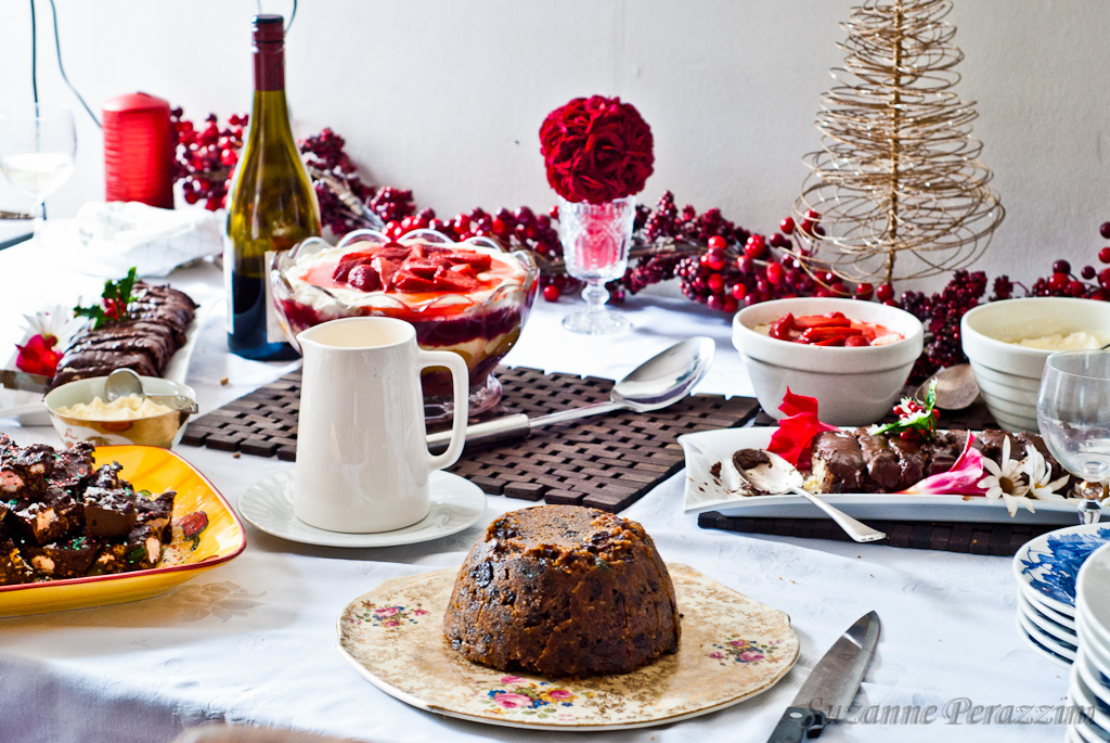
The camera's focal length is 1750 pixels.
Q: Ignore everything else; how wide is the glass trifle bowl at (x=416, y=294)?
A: 0.21 m
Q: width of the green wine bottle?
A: 0.08 m
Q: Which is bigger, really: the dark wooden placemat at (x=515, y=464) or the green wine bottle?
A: The dark wooden placemat
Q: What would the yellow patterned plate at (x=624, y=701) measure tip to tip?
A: 0.26 m
